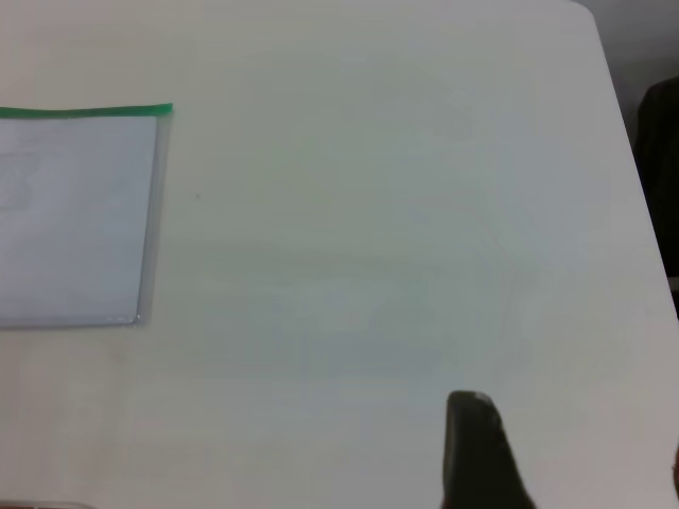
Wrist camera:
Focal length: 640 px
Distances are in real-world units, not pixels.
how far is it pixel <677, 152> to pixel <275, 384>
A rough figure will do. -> roughly 0.66 m
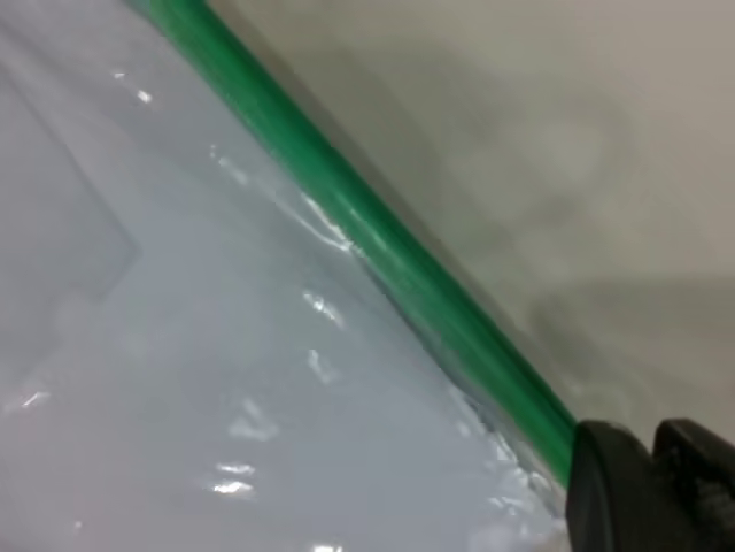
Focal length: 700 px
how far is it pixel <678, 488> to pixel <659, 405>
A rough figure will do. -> roughly 0.03 m
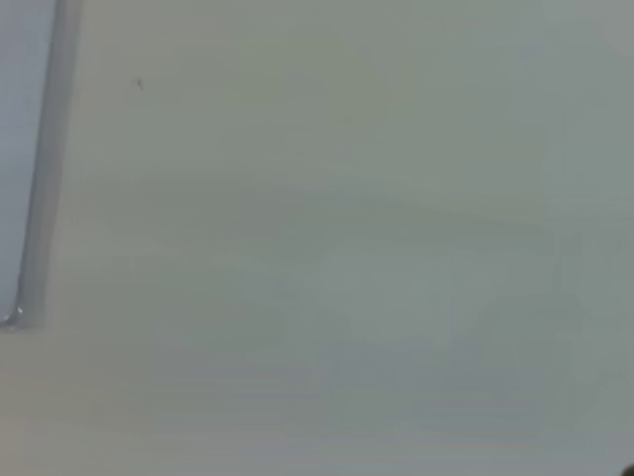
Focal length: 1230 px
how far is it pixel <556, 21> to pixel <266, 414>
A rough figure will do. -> roughly 0.23 m
